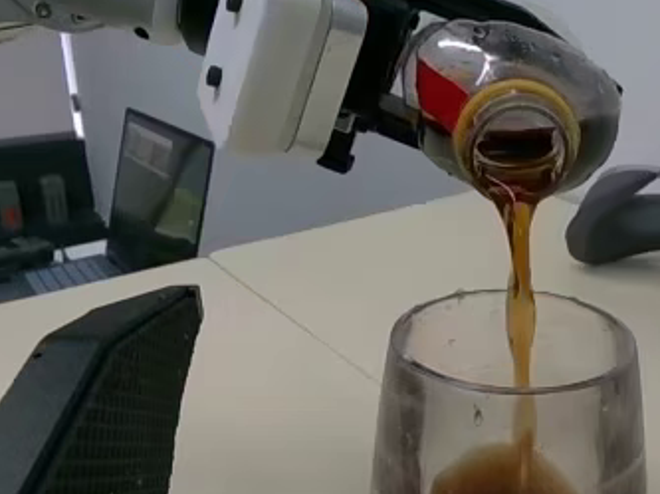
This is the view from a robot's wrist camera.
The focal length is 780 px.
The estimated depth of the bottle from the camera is 19 cm.
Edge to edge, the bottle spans 6 cm.
